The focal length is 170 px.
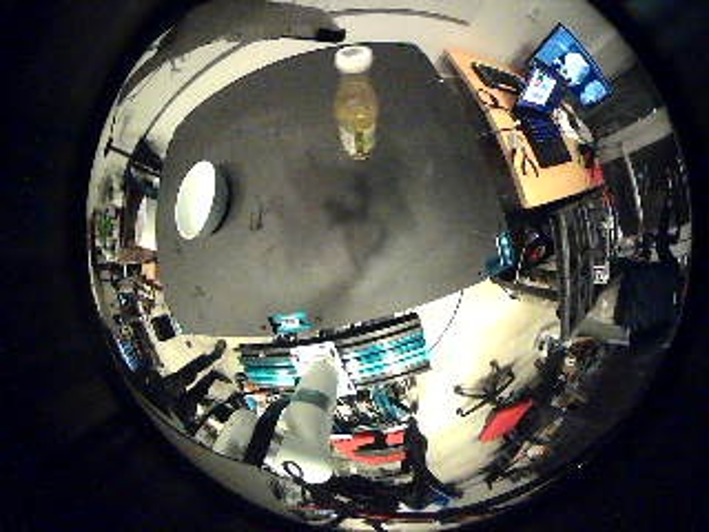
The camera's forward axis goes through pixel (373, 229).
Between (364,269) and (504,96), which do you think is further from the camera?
(504,96)

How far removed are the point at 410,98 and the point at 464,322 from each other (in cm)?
137.6

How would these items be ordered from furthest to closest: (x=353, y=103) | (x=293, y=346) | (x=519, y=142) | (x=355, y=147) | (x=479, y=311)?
1. (x=479, y=311)
2. (x=519, y=142)
3. (x=293, y=346)
4. (x=355, y=147)
5. (x=353, y=103)

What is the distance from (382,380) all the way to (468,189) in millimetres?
569

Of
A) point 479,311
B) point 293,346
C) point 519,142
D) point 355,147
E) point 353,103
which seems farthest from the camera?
point 479,311

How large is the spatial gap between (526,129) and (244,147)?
35.99 inches

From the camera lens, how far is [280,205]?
33.3cm

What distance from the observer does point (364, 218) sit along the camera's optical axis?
34.5cm

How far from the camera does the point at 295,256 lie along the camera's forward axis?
32.1cm

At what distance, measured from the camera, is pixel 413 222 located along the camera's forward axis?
352mm

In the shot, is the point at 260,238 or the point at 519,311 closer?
the point at 260,238

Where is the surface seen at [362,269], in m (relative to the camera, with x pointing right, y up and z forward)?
(-0.047, -0.085, 0.330)

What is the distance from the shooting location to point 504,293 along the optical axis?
3.757 ft

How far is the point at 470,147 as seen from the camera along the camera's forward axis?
1.299ft

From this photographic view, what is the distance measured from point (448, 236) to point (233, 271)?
49.7 centimetres

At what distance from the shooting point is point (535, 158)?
44.7 centimetres

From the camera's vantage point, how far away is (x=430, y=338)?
103.4 cm

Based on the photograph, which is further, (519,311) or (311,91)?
(519,311)

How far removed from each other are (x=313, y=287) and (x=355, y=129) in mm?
303

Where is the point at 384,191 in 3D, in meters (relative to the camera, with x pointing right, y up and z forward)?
(-0.003, 0.074, 0.356)

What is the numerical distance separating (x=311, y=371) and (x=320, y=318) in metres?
0.195

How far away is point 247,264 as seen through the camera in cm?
30.6

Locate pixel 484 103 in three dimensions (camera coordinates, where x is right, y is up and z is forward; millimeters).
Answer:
(336, 423, 446)
